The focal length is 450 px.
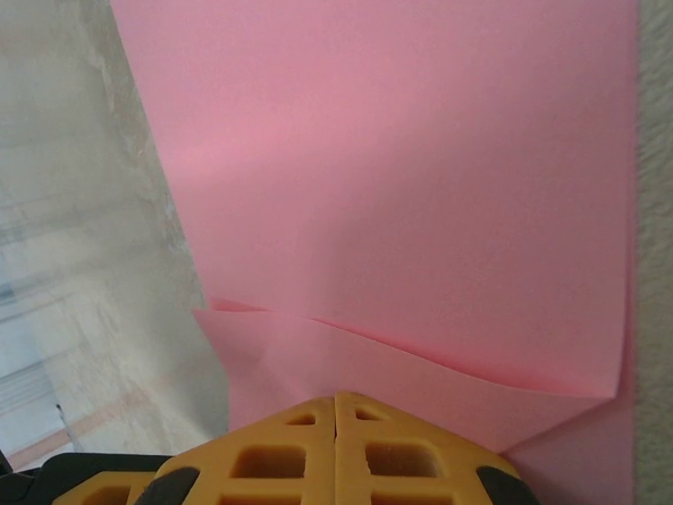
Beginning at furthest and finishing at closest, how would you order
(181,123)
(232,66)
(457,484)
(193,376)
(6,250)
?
(6,250), (193,376), (181,123), (232,66), (457,484)

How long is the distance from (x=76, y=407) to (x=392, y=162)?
0.515 metres

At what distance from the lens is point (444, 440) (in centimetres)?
7.1

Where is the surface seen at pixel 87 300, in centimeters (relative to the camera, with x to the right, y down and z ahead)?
(-13.5, 2.6, 24.2)

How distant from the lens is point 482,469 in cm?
6.3

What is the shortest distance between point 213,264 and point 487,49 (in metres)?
0.085

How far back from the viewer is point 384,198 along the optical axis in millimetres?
65

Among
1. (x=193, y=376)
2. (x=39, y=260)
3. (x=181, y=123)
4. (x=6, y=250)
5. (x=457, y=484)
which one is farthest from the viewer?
(x=6, y=250)

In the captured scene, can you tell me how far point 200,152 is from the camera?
99 millimetres

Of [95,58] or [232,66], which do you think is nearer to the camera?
[232,66]

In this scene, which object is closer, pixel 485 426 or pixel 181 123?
pixel 485 426

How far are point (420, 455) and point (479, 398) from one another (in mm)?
15

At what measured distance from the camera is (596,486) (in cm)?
5.7

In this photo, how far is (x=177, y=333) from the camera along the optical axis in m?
0.154

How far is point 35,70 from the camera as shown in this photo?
171 mm

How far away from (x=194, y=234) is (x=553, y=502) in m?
0.095

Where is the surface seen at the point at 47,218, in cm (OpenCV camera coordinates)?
(-16.1, -1.9, 24.7)

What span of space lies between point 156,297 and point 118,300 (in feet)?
0.163

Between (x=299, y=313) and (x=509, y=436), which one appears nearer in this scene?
(x=509, y=436)

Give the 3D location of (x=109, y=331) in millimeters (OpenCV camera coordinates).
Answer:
(-116, 41, 228)

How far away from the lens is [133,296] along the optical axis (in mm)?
177

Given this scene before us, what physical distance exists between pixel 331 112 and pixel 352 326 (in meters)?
0.037

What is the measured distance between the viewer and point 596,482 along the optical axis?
0.186 feet
